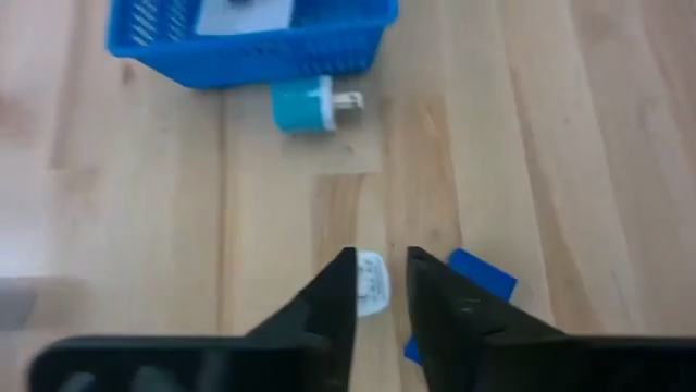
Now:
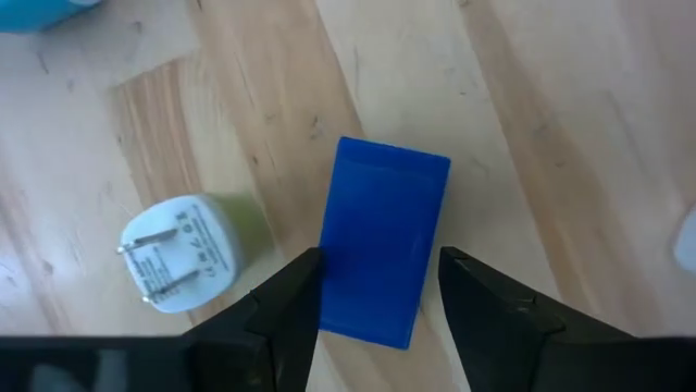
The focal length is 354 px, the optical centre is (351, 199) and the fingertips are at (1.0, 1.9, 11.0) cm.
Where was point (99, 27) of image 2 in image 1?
[325, 144]
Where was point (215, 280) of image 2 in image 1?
[375, 303]
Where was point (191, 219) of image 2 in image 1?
[373, 265]
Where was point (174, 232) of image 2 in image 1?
[361, 269]
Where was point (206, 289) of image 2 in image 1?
[368, 307]
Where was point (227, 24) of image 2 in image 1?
[401, 165]
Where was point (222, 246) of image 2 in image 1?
[385, 285]
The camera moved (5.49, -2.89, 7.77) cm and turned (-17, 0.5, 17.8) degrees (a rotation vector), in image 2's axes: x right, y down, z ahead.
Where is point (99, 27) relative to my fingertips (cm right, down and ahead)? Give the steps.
Same point in image 1: (325, 144)
Lens distortion: small
With the camera's turn undone = (325, 144) rotated by (17, -0.5, -17.8) degrees = (285, 42)
Parallax in x = 285 - 99 = 186 px
Pixels from centre = 285 - 351 = -66 px
Depth = (focal length · move right - pixels from centre · move ahead) / parallax = (354 · 5.49 - (-66) · 7.77) / 186 = (1943.46 - (-512.82)) / 186 = 2456.28 / 186 = 13.2 cm
Right of the camera = (x - centre x) · depth / focal length = (99 - 351) · 13.2 / 354 = -9.4 cm
Down from the camera = (y - centre y) · depth / focal length = (27 - 199) · 13.2 / 354 = -6.4 cm
Offset = (right, down, depth) - fingertips = (-9.4, -6.4, 13.2) - (1.0, 1.9, 11.0) = (-10.4, -8.3, 2.2) cm
If I closed now, would that point be between the fingertips? no
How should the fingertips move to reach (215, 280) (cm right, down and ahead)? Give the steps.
Same point in image 1: (375, 303)
Lens distortion: small
With the camera's turn undone = (375, 303) rotated by (17, -0.5, -17.8) degrees = (385, 185)
Parallax in x = 385 - 215 = 170 px
Pixels from centre = 385 - 351 = 34 px
Depth = (focal length · move right - pixels from centre · move ahead) / parallax = (354 · 5.49 - 34 · 7.77) / 170 = (1943.46 - 264.18) / 170 = 1679.28 / 170 = 9.9 cm
Right of the camera = (x - centre x) · depth / focal length = (215 - 351) · 9.9 / 354 = -3.8 cm
Down from the camera = (y - centre y) · depth / focal length = (280 - 199) · 9.9 / 354 = 2.3 cm
Offset = (right, down, depth) - fingertips = (-3.8, 2.3, 9.9) - (1.0, 1.9, 11.0) = (-4.8, 0.4, -1.1) cm
If I closed now, would that point be between the fingertips? maybe
